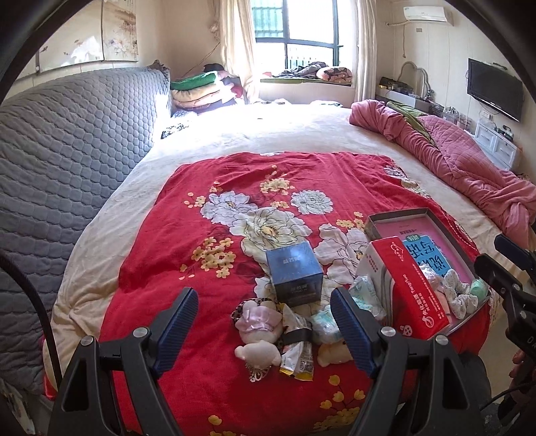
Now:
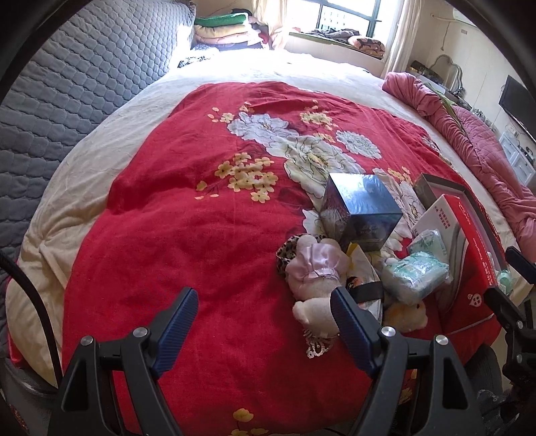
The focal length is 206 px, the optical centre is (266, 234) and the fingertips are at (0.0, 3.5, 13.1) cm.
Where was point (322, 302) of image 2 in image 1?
[253, 346]
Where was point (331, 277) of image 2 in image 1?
[262, 329]
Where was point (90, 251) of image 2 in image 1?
[112, 319]
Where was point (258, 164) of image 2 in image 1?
[221, 246]
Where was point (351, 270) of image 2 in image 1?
[283, 321]
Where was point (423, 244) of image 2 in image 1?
[356, 289]
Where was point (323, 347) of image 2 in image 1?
[261, 375]
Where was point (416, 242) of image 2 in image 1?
[352, 288]
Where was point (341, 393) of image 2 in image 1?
[283, 407]
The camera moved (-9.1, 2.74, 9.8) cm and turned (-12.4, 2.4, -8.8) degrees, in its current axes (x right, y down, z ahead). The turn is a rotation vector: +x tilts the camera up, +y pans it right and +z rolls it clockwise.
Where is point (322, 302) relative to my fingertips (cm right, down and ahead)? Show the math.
Same point in image 1: (253, 346)
Lens distortion: too large to triangulate
Depth: about 16.2 cm
Right of the camera: about 4.8 cm
Down from the camera: about 5.7 cm
Offset = (right, down, depth) - fingertips = (4.8, 5.7, 16.2) - (0.0, 3.5, 13.1) = (4.8, 2.2, 3.1) cm
Between the fingers? no
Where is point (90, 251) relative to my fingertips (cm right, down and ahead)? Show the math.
Same point in image 1: (112, 319)
Lens distortion: too large to triangulate
Depth: about 17.8 cm
Right of the camera: about -20.9 cm
Down from the camera: about 2.0 cm
Offset = (right, down, depth) - fingertips = (-20.9, 2.0, 17.8) - (0.0, 3.5, 13.1) = (-20.9, -1.5, 4.7) cm
Between the fingers? no
